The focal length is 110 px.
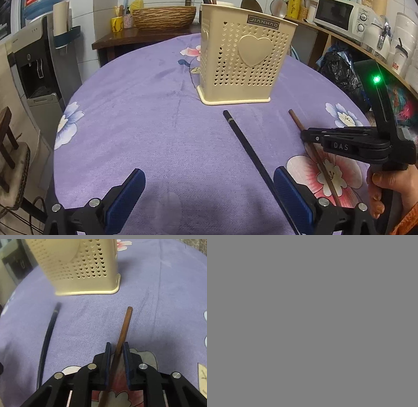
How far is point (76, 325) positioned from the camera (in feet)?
0.538

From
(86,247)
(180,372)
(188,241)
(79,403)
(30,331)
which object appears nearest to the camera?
(79,403)

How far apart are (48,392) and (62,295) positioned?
189 mm

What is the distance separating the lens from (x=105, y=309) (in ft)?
0.550

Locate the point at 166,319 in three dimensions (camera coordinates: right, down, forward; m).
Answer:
(0.089, -0.005, 0.135)

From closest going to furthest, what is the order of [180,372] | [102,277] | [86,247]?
[180,372]
[86,247]
[102,277]

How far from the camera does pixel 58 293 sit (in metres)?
0.212

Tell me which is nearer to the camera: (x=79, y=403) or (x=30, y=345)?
(x=79, y=403)

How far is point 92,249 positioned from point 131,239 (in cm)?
34.4

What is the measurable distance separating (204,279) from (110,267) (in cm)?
22.0

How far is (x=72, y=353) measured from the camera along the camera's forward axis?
140mm

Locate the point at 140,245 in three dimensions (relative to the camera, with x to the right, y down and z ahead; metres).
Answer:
(0.119, -0.263, 0.285)

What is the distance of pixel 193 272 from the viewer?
17.2cm

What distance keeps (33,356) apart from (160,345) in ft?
0.630

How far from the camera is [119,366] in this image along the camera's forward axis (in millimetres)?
119

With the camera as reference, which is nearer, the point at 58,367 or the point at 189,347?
the point at 189,347

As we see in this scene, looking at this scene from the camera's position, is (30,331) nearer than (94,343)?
No

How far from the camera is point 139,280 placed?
187 millimetres

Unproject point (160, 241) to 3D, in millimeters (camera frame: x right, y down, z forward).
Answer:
(204, -310, 287)

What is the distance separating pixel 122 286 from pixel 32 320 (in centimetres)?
19.2

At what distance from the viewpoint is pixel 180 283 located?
0.164 meters

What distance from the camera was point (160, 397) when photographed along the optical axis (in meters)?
0.047

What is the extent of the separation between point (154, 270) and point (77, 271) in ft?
0.523
